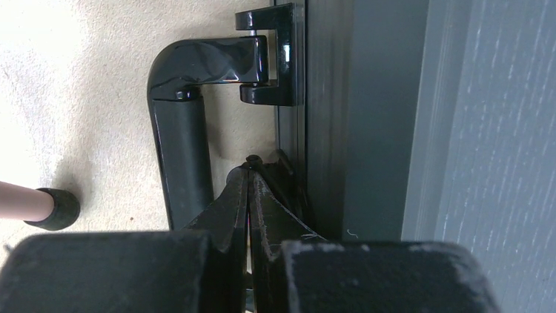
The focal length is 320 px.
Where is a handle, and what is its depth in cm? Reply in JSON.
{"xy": [179, 116], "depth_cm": 14.2}
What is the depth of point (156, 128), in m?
0.147
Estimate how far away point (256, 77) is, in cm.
12.2
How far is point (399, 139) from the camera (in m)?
0.074
